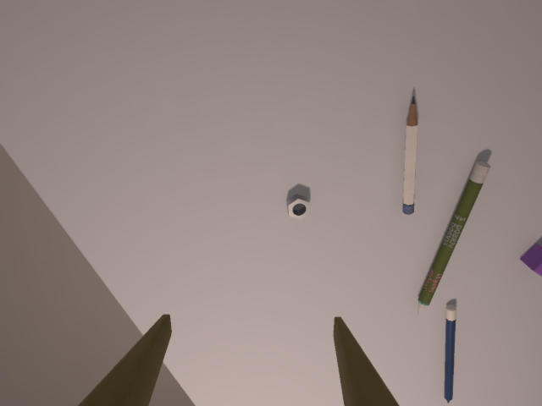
> Does the pen located at x=453, y=233 fall at a range of less than 20 centimeters from the camera? (Y/N)
N.
> Is the block located at x=533, y=259 nearer to the camera than pixel x=490, y=37, or the other way round?
Pixel x=490, y=37.
> In this picture, how far from the camera is the pencil located at x=410, y=160, in cm?
29.0 centimeters.
